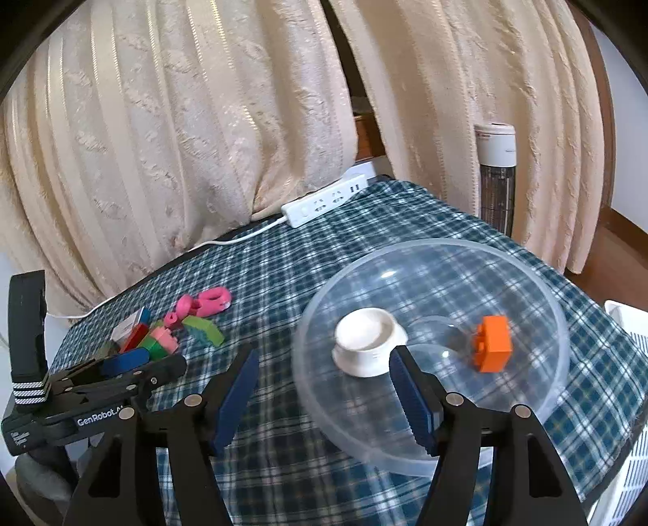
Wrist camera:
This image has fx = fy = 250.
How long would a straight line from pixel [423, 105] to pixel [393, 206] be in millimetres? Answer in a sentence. A string stretched from pixel [423, 105] to pixel [393, 206] would measure 259 millimeters.
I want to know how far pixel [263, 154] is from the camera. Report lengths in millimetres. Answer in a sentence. From the viewpoint of this photo, pixel [263, 154] is 460 millimeters away.
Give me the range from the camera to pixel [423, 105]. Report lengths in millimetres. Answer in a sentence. Relative to the camera, pixel [423, 105] sits at a depth of 398 millimeters.
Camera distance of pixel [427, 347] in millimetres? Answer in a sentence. In this image, the depth of pixel [427, 347] is roughly 194 millimeters.
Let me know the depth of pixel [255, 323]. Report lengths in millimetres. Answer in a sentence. Pixel [255, 323] sits 283 millimeters from the camera.
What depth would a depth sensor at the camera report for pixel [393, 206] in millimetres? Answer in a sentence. In this image, the depth of pixel [393, 206] is roughly 411 millimeters.
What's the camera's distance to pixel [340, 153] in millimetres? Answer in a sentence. Pixel [340, 153] sits 416 millimeters from the camera.
